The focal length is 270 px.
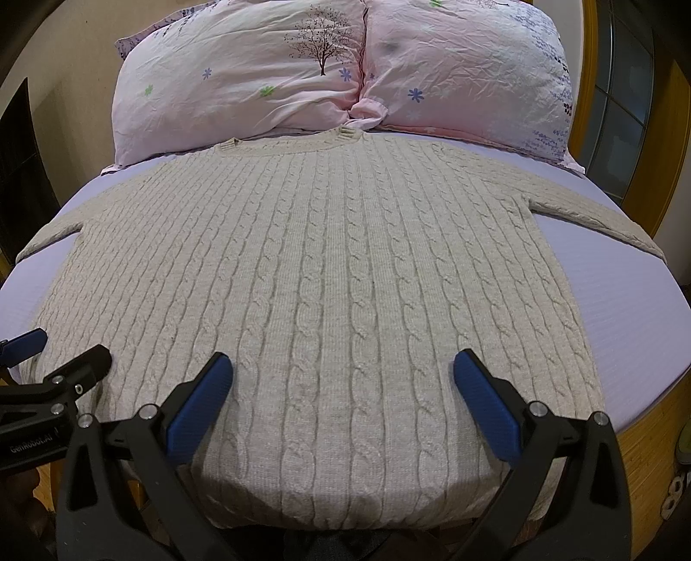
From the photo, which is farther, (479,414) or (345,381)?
(345,381)

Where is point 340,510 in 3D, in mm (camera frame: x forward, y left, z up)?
(71, 0, -84)

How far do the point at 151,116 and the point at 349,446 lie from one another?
1.969 ft

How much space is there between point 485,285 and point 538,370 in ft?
0.205

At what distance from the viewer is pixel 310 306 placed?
13.8cm

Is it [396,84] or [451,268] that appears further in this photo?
[396,84]

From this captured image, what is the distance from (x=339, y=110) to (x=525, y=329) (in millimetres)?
426

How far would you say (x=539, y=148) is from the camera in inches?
14.25

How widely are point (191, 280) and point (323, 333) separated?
95mm

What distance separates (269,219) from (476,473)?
0.674ft

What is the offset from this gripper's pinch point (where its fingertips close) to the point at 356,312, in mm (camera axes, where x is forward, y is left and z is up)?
(6, -7, 22)

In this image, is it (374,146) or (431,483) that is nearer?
(431,483)

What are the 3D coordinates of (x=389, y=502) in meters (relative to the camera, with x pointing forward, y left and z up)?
(0.072, -0.018, -0.082)

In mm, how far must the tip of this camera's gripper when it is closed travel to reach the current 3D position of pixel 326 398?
29

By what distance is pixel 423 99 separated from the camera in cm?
35.7

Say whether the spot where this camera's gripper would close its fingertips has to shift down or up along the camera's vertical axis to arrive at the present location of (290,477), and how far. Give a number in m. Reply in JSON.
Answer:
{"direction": "down", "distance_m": 0.038}

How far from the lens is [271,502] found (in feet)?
0.237

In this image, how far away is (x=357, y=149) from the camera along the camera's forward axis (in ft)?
0.979

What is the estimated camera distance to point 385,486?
7.7cm

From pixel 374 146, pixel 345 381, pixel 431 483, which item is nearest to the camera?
pixel 431 483

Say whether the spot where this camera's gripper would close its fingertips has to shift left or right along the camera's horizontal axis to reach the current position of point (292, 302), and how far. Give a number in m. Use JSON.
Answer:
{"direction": "left", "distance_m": 0.027}

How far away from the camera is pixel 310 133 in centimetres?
39.4

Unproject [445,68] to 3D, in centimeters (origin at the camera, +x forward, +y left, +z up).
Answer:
(30.9, -17.6, 36.2)

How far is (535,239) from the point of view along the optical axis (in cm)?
17.7

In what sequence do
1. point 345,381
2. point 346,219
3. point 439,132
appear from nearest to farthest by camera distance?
point 345,381
point 346,219
point 439,132

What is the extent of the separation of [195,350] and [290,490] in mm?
82

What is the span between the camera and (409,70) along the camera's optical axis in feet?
1.074
